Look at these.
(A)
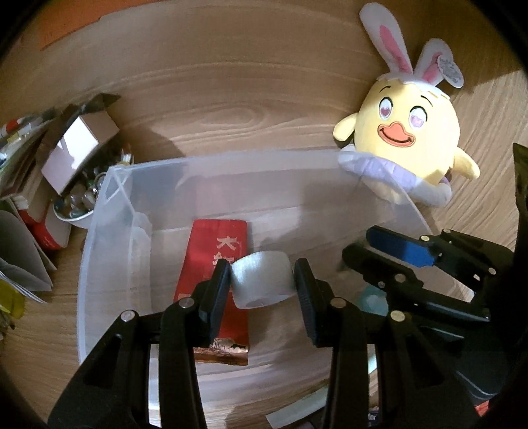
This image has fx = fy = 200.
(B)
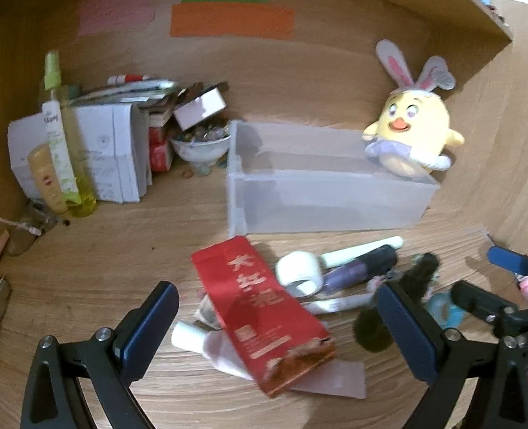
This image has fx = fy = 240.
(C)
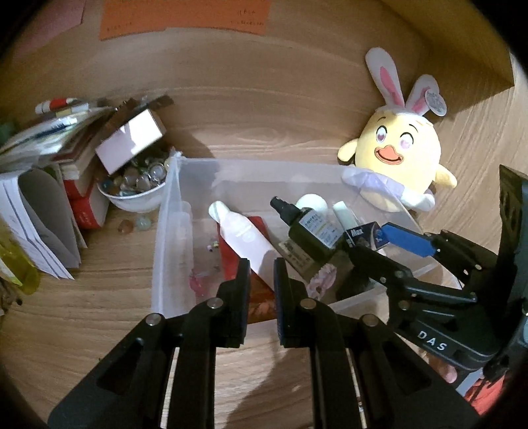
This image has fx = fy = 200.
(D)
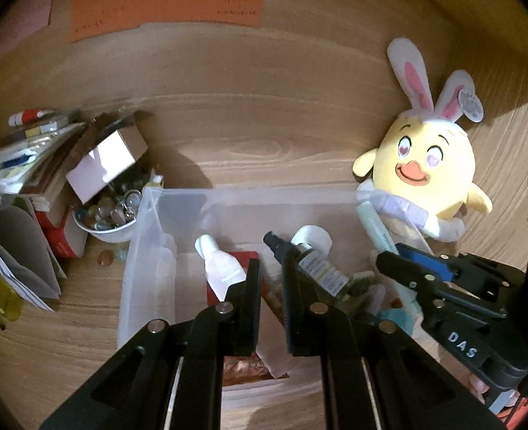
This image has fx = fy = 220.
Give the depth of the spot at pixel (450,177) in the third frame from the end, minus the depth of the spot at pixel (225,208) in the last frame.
17.8 cm.
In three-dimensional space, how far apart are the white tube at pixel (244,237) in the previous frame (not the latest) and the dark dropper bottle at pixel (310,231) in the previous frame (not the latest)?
6.5 cm.
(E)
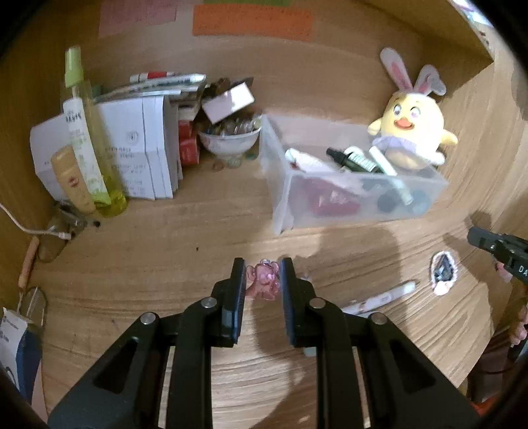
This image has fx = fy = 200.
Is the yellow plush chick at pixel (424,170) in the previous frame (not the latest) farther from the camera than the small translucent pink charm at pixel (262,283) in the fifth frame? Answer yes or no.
Yes.
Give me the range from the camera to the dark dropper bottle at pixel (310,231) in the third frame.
19.8 cm.
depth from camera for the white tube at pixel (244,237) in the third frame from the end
19.3 cm.
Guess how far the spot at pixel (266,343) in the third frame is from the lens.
14.9 cm.
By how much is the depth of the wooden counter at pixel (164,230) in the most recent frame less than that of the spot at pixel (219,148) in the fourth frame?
5.1 cm.
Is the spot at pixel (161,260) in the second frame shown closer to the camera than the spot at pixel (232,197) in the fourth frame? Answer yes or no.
No.
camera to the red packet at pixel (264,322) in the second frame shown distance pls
14.5 cm.
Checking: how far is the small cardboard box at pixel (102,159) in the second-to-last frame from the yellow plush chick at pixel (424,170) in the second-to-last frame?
33.7 cm.
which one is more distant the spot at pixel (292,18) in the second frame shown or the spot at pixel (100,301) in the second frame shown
The spot at pixel (292,18) in the second frame shown.
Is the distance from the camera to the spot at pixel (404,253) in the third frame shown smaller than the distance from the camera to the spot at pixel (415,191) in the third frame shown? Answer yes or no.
Yes.
